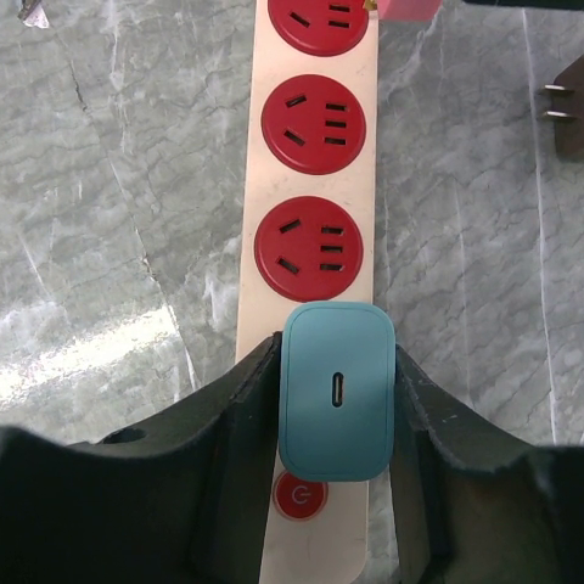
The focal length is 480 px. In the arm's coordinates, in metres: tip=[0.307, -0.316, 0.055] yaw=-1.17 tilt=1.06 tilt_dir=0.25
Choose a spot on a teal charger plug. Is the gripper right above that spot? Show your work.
Teal charger plug: pixel (337, 377)
Going straight down, the gripper lands at: (334, 351)
Offset right in the image ≈ -0.004 m
Offset up in the image ≈ -0.008 m
Image right, in the arm's axes = (cos(yaw), sin(yaw)) = (cos(-1.17), sin(-1.17)) = (0.390, -0.921)
Image up, in the arm's axes = (-sin(yaw), cos(yaw)) = (0.921, 0.390)
Move = offset right · image right + offset up · image up = -0.004 · (0.390, -0.921) + (-0.008) · (0.921, 0.390) = (-0.009, 0.001) m
Goal = tip + move = (0.307, -0.316) + (-0.009, 0.001) = (0.298, -0.315) m
Length of the move = √((-0.009)² + 0.001²) = 0.009 m
Lined up (within 0.02 m)? 0.009 < 0.02, so yes
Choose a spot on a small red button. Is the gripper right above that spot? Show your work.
Small red button: pixel (299, 499)
Going straight down, the gripper lands at: (334, 351)
Offset right in the image ≈ -0.008 m
Offset up in the image ≈ -0.045 m
Image right, in the arm's axes = (cos(yaw), sin(yaw)) = (cos(-1.17), sin(-1.17)) = (0.390, -0.921)
Image up, in the arm's axes = (-sin(yaw), cos(yaw)) = (0.921, 0.390)
Move = offset right · image right + offset up · image up = -0.008 · (0.390, -0.921) + (-0.045) · (0.921, 0.390) = (-0.045, -0.010) m
Goal = tip + move = (0.307, -0.316) + (-0.045, -0.010) = (0.262, -0.326) m
Length of the move = √((-0.045)² + (-0.010)²) = 0.046 m
Lined up (within 0.02 m)? 0.046 ≥ 0.02, so no
